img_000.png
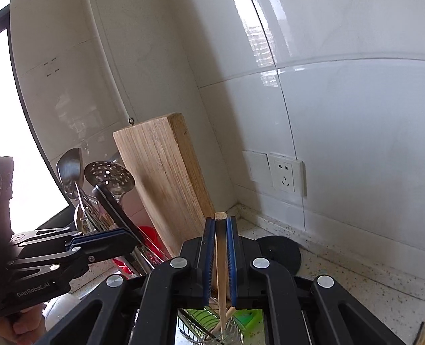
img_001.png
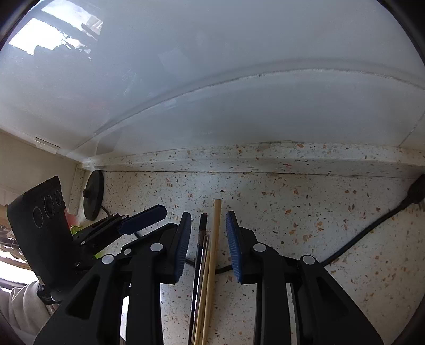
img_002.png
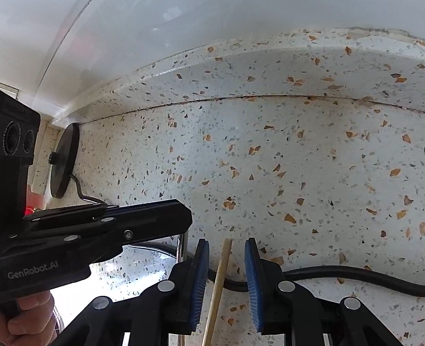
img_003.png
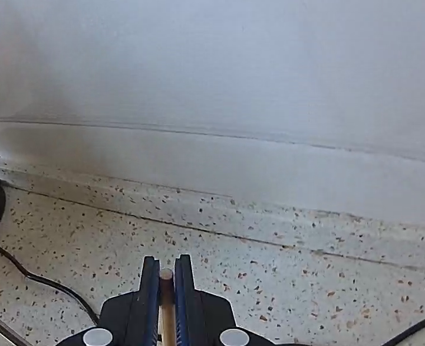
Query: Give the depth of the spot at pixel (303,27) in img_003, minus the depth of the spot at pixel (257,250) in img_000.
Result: 113mm
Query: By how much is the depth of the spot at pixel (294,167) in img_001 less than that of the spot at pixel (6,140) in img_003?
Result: 279mm
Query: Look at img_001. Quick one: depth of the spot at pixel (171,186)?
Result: 247mm
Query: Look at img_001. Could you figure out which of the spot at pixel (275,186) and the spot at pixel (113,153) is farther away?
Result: the spot at pixel (113,153)
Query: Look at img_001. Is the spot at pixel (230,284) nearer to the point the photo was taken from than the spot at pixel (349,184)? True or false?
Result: false
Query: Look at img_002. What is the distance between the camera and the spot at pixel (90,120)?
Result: 321mm
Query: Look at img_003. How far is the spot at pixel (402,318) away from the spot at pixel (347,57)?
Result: 230mm
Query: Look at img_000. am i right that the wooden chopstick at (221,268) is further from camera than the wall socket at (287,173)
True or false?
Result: false
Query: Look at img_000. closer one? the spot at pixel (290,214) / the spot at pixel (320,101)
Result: the spot at pixel (320,101)
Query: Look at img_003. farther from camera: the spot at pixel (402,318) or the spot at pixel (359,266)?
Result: the spot at pixel (359,266)
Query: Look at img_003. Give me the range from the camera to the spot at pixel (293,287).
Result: 324mm
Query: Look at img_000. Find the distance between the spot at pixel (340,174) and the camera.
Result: 294mm
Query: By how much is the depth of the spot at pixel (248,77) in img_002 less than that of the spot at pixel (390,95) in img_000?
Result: 42mm
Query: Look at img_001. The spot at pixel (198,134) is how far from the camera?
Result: 151mm
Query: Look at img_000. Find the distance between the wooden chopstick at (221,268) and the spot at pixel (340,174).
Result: 270mm
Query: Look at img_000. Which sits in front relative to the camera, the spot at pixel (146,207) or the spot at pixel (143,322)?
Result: the spot at pixel (143,322)
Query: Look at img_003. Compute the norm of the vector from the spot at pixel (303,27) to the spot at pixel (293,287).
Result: 229mm
